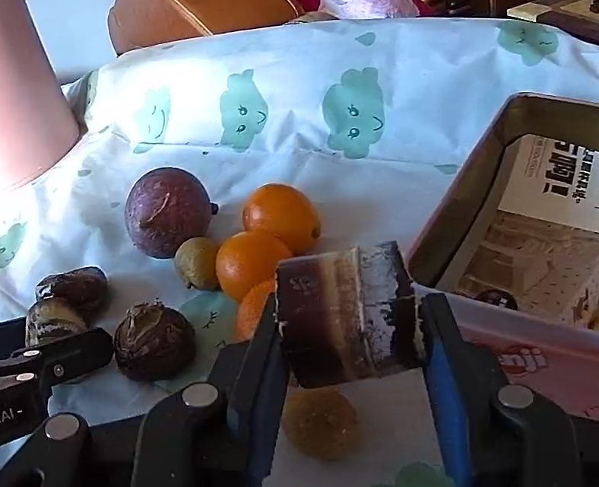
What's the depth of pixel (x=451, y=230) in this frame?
19.2 cm.
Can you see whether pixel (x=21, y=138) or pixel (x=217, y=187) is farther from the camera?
Pixel (x=21, y=138).
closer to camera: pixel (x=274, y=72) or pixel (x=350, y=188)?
Pixel (x=350, y=188).
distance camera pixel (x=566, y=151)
22.8 cm.
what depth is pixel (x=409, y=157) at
28.3 cm.
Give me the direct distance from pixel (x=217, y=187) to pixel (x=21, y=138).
23.2 cm.
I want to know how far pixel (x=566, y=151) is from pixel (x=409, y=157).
9.8 cm.
